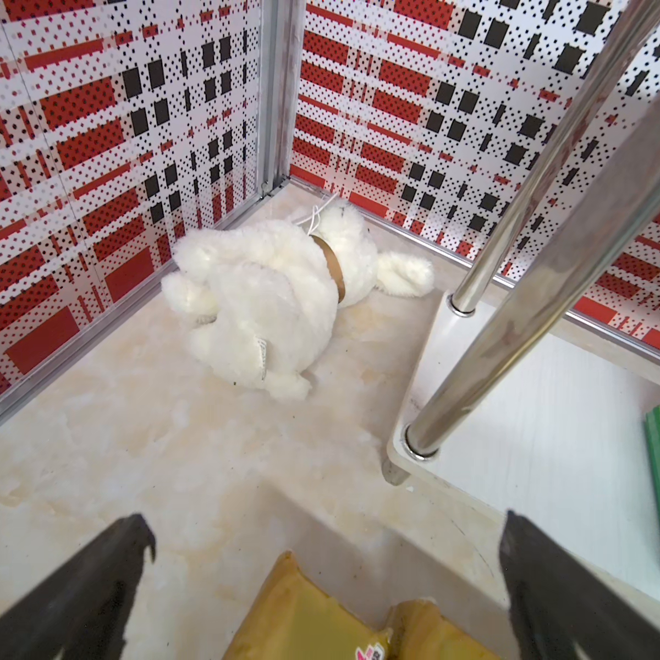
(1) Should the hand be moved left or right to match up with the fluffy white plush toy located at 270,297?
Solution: left
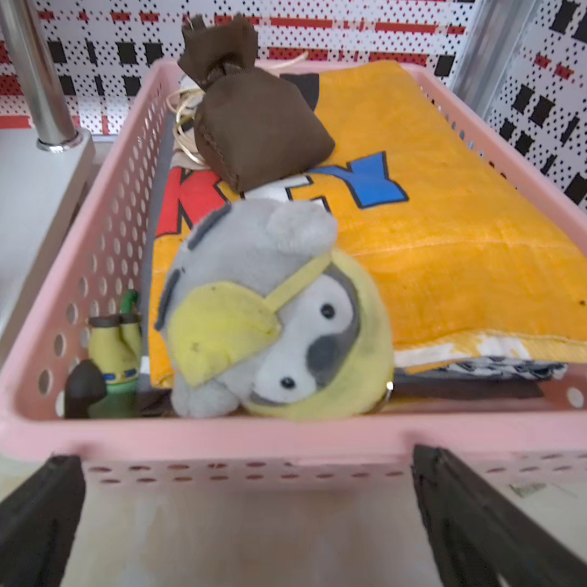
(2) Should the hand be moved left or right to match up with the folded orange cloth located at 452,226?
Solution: right
